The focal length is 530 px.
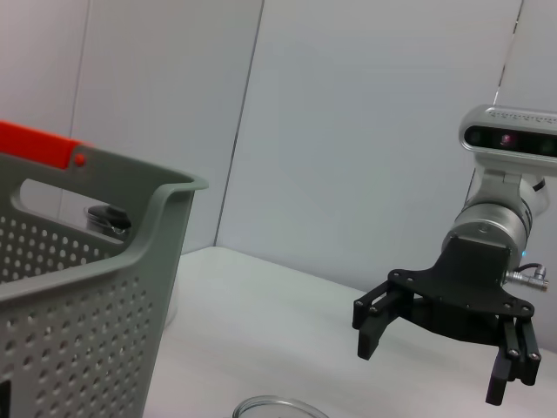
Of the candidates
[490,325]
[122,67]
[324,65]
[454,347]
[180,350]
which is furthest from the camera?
[324,65]

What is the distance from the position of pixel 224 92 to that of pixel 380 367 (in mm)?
480

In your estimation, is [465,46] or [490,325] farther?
[465,46]

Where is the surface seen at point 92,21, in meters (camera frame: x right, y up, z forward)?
(-0.183, 0.195, 0.546)

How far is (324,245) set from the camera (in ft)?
2.907

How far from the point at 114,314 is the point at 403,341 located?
0.486m

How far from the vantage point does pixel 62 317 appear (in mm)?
239

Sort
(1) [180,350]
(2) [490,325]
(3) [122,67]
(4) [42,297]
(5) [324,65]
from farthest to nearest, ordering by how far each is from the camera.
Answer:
(5) [324,65] > (3) [122,67] > (1) [180,350] > (2) [490,325] > (4) [42,297]

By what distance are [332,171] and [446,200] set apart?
7.21 inches

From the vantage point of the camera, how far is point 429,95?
0.814 metres

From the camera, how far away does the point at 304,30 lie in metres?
0.862

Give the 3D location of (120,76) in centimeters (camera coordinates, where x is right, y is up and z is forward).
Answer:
(-17.2, 15.5, 60.6)

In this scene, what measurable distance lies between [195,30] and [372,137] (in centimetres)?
31.8

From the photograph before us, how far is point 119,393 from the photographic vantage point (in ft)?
0.990

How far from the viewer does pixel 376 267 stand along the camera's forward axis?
864 mm

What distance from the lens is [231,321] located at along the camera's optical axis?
0.622 m

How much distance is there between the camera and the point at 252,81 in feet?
2.939

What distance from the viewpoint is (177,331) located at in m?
0.564

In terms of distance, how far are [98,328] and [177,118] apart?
0.504 metres

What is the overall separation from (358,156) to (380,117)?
70mm

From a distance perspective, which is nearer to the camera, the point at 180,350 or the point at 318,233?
the point at 180,350

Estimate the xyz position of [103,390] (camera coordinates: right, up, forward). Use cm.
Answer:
(-9.0, -9.5, 28.5)

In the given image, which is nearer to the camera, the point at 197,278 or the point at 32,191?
the point at 32,191
